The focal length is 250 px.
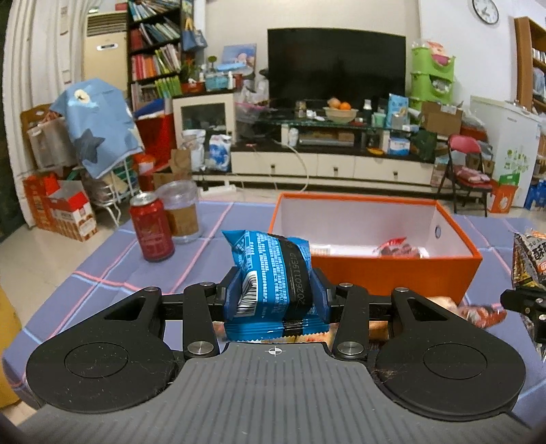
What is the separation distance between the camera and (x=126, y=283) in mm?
365

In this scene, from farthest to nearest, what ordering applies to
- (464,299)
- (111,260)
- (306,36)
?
(306,36) > (111,260) > (464,299)

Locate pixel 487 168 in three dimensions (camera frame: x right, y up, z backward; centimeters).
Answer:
(153.1, 33.2, -137.8)

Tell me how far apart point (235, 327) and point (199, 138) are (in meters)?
1.784

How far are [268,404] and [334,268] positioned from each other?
0.244 m

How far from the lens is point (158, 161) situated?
1754mm

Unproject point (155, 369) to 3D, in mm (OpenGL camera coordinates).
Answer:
(-30, -38, -49)

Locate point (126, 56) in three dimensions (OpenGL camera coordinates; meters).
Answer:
(-1.406, 1.454, -1.704)

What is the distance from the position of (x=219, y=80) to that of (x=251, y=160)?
62.8cm

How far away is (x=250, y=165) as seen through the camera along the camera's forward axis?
1682 mm

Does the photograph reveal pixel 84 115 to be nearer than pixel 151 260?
No

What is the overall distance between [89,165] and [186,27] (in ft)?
4.700

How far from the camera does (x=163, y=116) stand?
5.372 feet

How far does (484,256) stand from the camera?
1.326 ft

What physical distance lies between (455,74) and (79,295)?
2.681 meters

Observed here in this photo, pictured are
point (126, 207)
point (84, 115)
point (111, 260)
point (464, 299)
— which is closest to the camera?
point (464, 299)

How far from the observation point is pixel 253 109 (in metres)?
1.669

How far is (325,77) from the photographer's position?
5.352 ft

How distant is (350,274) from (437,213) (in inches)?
9.53

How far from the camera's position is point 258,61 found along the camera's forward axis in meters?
1.938

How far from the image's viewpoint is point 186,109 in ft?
5.576

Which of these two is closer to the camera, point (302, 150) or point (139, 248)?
point (139, 248)

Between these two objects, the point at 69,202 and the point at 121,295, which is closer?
the point at 121,295
